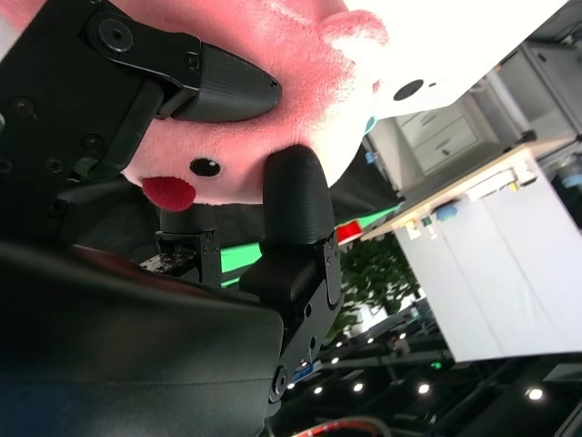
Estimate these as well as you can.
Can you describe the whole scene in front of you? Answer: Black robotic fingers are close around a pink plush toy with black eyes and a red part. The view is tilted, and behind the toy there are white surfaces, some greenery and a strip of bright green. A dark ceiling with small bright lights shows toward the bottom of the picture.
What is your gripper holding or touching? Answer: My gripper's black fingers are touching a soft pink plush toy.
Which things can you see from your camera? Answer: I can see a pink plush toy, black robotic fingers, white cabinet-like furniture, green foliage, a bright green strip and ceiling lights.
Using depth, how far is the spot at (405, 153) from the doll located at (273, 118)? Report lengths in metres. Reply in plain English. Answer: Straight line: 2.3 meters.
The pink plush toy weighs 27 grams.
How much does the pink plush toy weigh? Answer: The pink plush toy weighs 27 grams.
